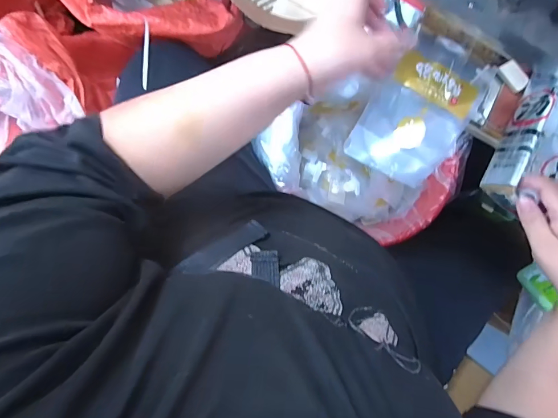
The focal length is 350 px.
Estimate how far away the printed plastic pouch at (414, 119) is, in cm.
40.7
